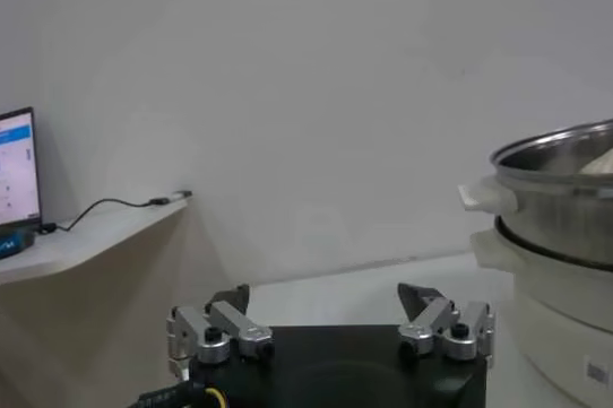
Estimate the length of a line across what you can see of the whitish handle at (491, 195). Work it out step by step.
Actual size ~ 5.0 cm
Opposite edges: (460, 195), (515, 195)
Size in the image = 515 - 460 = 55 px
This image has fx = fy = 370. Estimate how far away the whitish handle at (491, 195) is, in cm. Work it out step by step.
Depth = focal length * actual size / size in the image = 370 * 5.0 / 55 = 33.6 cm
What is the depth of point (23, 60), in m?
0.77
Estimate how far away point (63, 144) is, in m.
0.80
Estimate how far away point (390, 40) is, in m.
0.65
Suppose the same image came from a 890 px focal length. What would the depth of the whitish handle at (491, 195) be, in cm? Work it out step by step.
Depth = focal length * actual size / size in the image = 890 * 5.0 / 55 = 80.9 cm
